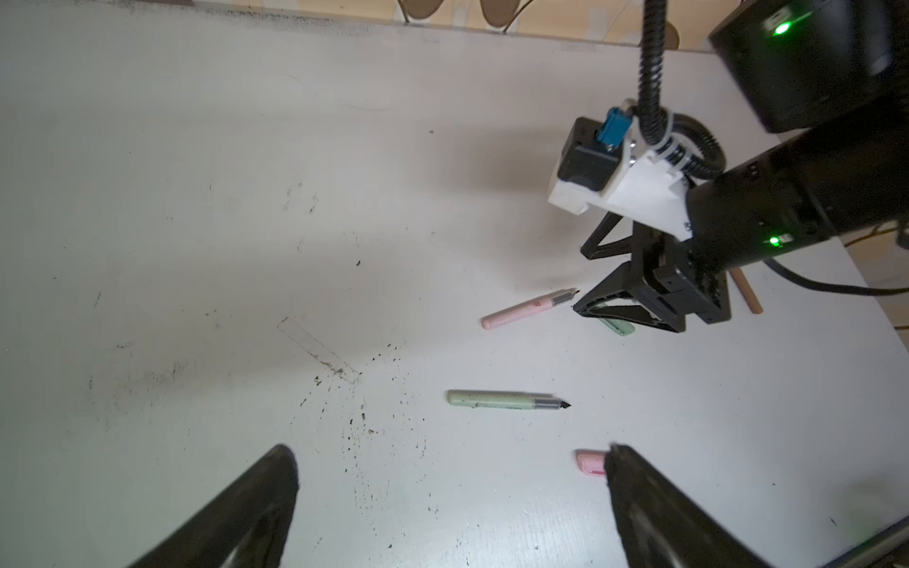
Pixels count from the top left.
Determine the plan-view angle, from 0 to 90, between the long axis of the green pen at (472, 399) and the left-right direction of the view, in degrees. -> 1 deg
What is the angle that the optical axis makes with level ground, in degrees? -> 66 deg
